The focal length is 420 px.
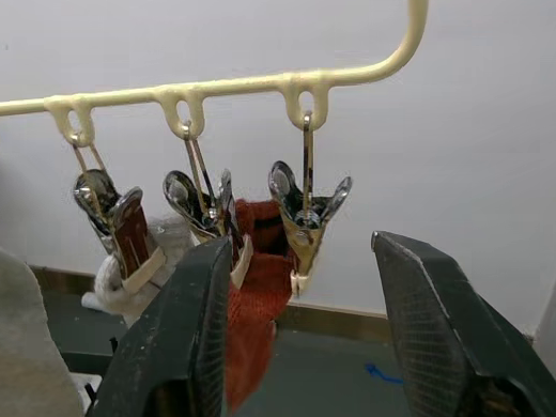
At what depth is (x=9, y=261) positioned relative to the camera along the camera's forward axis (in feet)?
0.700

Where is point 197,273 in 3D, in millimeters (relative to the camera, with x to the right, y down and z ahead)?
(-15, 12, 80)

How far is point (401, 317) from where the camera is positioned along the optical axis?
0.089 metres

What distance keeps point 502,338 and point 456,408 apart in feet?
0.043

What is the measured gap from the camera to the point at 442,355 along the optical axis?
69 mm

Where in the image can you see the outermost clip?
[306, 216]

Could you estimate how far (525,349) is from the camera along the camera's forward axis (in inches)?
2.60

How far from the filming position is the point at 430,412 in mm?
74

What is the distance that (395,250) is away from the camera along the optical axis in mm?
94

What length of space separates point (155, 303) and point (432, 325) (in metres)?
0.049

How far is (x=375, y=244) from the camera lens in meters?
0.111

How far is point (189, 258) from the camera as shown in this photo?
0.086 metres

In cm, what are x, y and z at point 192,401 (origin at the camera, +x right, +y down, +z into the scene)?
(-1.3, 2.9, 6.2)

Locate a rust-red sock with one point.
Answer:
[250, 302]
